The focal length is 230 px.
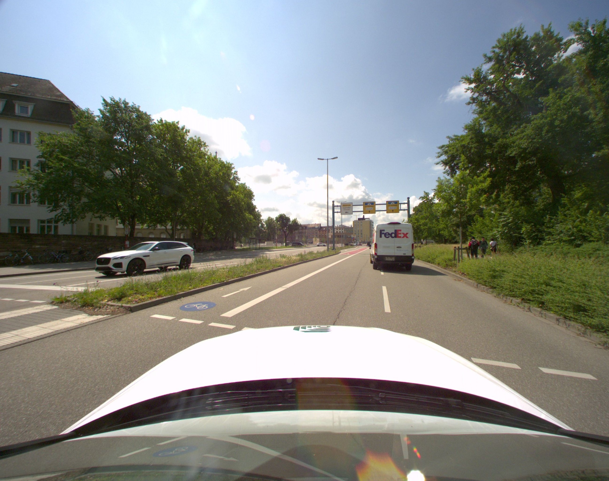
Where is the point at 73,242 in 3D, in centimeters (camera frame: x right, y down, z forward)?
(-2008, 27, 1943)

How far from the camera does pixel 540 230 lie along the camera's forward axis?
50.5 ft

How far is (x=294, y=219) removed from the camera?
76165 millimetres

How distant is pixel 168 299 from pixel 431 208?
41.7 ft

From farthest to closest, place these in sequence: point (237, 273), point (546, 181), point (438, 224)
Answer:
point (438, 224) > point (546, 181) > point (237, 273)

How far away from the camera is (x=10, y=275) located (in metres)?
11.9

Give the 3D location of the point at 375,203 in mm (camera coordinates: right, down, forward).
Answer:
(9700, -5156, 33212)

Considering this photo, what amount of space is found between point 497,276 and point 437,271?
5.02 meters

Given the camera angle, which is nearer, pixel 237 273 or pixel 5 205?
pixel 237 273

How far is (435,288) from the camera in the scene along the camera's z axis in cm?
742

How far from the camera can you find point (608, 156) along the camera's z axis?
16092 mm

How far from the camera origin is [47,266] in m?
15.8

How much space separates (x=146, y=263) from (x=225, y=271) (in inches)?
181

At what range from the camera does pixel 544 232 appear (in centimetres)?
1458

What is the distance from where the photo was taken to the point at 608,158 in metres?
16.0

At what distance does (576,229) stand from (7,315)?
21.8 m

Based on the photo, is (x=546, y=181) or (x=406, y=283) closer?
(x=406, y=283)

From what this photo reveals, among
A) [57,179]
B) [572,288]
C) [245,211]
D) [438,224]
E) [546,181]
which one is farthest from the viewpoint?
[438,224]

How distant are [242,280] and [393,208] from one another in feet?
94.6

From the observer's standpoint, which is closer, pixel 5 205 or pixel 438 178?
pixel 438 178

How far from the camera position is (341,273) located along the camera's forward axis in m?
10.6

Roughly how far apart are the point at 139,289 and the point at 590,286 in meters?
9.40

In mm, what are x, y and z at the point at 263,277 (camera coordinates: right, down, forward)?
(-1814, 1544, 9170)
